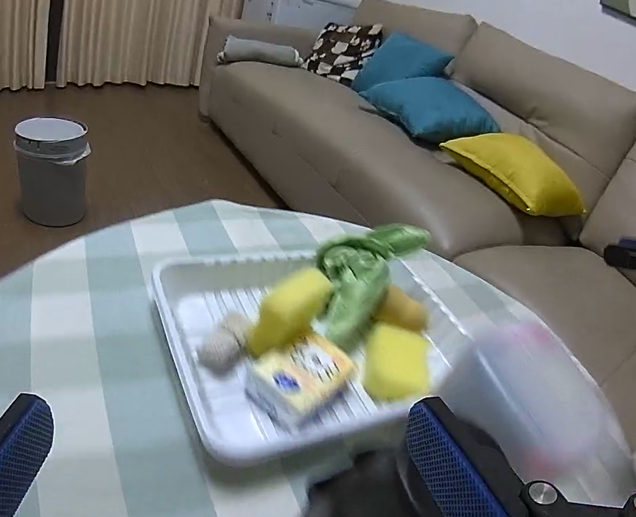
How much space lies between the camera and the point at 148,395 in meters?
0.273

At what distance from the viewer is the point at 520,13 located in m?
1.464

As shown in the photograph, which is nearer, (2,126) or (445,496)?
(445,496)

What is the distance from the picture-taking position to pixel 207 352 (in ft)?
0.998

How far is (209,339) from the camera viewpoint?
1.017 ft

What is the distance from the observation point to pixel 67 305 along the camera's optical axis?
313 mm

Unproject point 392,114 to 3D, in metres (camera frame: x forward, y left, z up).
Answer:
(1.390, -0.267, 0.482)

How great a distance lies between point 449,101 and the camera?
1.366 metres

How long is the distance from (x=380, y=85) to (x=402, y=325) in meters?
1.280

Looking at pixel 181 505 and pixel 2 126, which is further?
pixel 2 126

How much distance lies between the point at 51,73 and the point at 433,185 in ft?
7.750

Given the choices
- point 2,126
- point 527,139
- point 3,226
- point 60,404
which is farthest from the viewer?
point 2,126

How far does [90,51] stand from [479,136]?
2253mm

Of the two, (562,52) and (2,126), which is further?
(2,126)

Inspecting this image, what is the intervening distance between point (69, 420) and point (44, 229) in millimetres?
1058

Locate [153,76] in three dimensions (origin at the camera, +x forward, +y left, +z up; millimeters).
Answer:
(2450, 1008, 1192)

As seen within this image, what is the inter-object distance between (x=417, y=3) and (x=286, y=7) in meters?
0.698

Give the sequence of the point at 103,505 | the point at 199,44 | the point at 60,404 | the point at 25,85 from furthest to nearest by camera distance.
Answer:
the point at 199,44 → the point at 25,85 → the point at 60,404 → the point at 103,505

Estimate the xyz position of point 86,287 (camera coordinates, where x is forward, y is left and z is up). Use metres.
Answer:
(0.338, 0.202, -0.024)

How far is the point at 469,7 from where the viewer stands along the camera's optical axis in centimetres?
167.5

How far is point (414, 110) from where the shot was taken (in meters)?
1.323

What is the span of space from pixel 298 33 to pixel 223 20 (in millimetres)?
402

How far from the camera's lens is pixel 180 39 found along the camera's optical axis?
2383mm
